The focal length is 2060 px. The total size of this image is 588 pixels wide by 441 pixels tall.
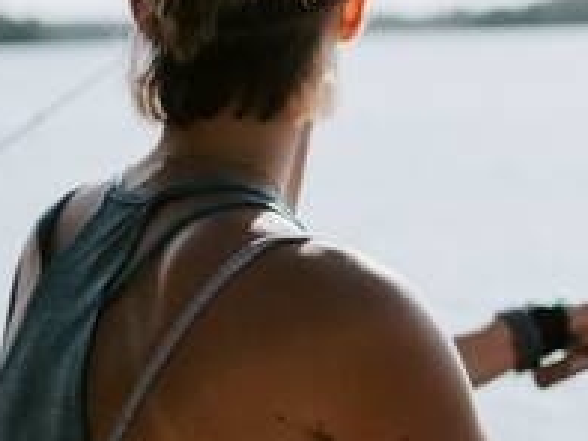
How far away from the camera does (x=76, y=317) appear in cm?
207

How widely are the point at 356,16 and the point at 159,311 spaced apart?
46 centimetres

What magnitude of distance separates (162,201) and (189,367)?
0.69 feet

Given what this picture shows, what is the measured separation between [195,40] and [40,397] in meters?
0.39

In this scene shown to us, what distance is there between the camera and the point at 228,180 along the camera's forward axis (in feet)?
6.74

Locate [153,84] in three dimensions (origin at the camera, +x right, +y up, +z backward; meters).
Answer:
(-0.15, 0.14, -2.21)

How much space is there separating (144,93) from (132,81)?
0.06 m

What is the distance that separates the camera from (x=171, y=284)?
195cm

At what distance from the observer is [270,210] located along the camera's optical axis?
1999 mm

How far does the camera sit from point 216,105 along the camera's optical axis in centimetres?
211

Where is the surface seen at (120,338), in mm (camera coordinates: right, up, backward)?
(-166, -114, -2008)

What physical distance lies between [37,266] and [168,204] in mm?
276

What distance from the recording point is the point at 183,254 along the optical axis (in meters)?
1.96

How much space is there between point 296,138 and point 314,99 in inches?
2.2

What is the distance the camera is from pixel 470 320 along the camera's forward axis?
69.6 feet

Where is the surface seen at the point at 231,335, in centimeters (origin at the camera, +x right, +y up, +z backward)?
(-6, -11, -190)

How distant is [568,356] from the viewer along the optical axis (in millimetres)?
3014

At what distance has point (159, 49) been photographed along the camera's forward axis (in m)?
2.18
